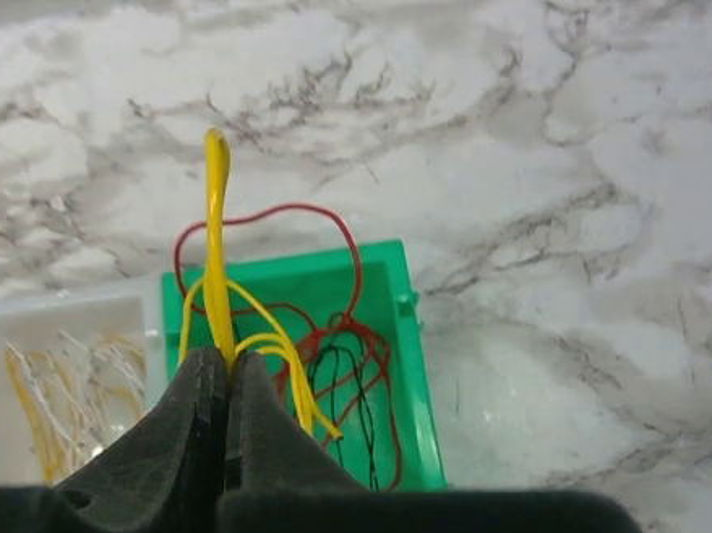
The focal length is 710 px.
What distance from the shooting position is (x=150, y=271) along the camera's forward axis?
0.424 metres

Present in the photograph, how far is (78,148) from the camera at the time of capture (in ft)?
1.470

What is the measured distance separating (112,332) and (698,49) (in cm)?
38.6

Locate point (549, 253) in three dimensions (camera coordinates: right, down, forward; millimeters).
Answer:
(109, -7, 424)

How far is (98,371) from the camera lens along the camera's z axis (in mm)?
397

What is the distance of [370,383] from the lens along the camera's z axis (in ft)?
1.297

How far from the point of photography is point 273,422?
0.328 ft

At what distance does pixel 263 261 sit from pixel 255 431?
25.1 cm

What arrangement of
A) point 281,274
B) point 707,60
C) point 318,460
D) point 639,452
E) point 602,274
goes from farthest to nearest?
point 707,60
point 602,274
point 639,452
point 281,274
point 318,460

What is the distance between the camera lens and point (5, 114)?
45.6 centimetres

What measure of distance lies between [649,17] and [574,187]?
0.124 m

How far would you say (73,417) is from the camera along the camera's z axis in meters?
0.394

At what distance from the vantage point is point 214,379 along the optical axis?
12.1cm

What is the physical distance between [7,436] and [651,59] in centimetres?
44.0

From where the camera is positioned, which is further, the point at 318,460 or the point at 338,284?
the point at 338,284

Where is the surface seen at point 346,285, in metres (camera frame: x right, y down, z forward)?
(-0.006, 0.010, 0.356)

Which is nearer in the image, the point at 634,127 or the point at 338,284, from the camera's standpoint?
the point at 338,284

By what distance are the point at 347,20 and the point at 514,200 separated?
0.531ft

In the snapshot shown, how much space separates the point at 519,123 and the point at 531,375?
15.3cm

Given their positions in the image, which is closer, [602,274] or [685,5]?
[602,274]

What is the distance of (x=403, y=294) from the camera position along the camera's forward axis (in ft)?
1.112

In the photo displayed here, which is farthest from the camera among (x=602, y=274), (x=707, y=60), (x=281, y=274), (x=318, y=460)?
(x=707, y=60)

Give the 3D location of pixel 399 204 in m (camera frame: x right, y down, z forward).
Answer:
(0.025, -0.037, 0.434)
